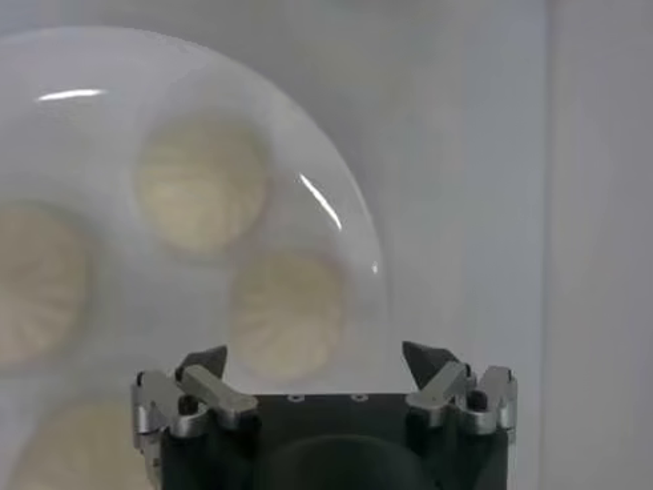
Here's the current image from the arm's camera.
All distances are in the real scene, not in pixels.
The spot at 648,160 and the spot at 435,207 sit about 18 centimetres from each other.
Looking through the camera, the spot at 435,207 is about 37 centimetres away.
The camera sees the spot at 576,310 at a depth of 41 centimetres.
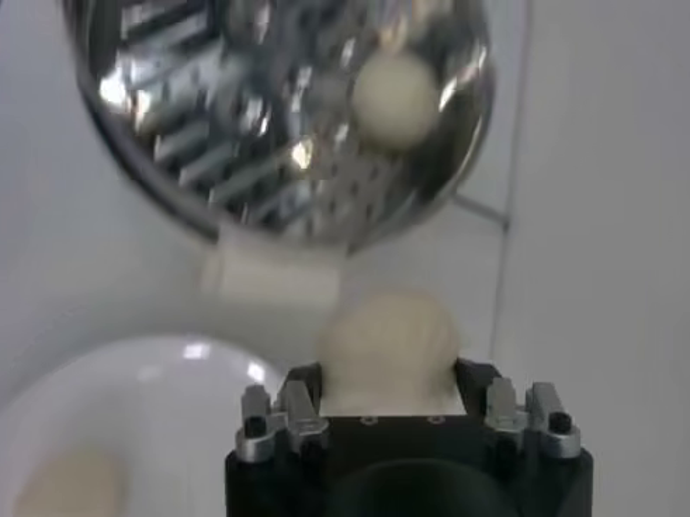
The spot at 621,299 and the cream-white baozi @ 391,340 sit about 36 centimetres from each other.
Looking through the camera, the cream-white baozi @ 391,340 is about 22 centimetres away.
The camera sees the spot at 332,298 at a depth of 32 centimetres.
